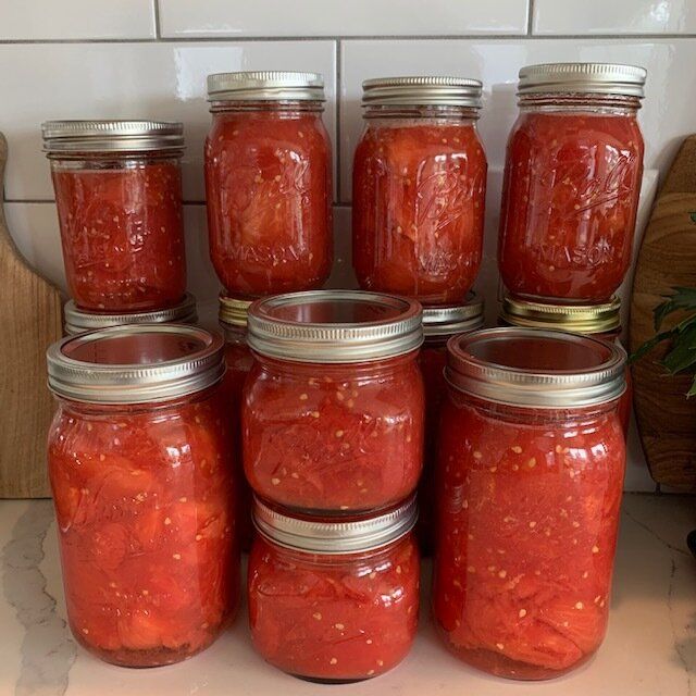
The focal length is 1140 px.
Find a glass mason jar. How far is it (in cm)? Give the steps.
Pixel: (527, 500)
Endpoints: (518, 676), (537, 331)
Size in pixels = √((537 - 518)² + (676 - 331)²) = 346 px
True size ≈ 17.4 cm
Distance from the camera = focal length × true size / size in pixels = 1140 × 17.4 / 346 = 57.3 cm
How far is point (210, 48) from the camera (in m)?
0.693
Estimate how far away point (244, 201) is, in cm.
62.0
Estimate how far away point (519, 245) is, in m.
0.638
